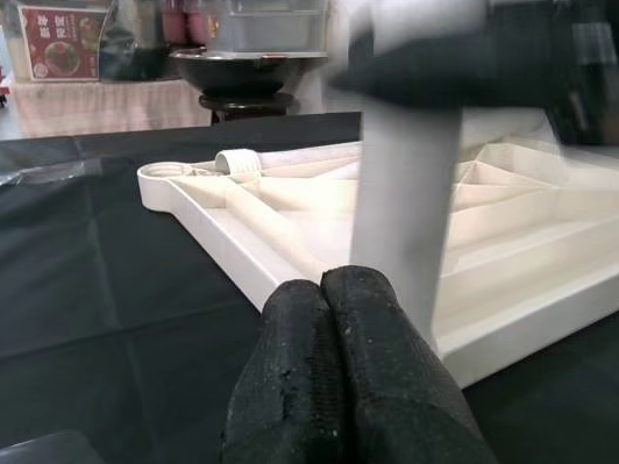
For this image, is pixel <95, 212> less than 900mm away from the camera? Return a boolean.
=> true
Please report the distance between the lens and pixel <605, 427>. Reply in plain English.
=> Depth: 229mm.
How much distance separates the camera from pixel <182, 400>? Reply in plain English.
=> It's 234mm away.
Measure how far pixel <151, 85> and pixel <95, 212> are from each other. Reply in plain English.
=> My estimate is 899mm.
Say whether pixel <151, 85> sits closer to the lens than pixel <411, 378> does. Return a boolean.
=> false
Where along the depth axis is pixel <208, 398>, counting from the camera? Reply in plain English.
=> Its depth is about 236mm.
